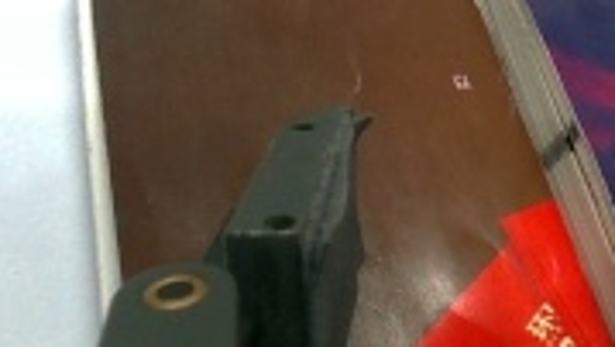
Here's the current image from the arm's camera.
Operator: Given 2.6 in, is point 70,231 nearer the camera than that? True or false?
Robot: false
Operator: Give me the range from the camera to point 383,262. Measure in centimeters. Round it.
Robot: 11 cm
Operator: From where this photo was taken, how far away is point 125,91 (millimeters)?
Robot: 116 mm
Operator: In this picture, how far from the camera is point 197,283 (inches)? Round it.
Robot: 3 in
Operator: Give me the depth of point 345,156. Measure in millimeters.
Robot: 84 mm
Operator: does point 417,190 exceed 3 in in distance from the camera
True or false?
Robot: true
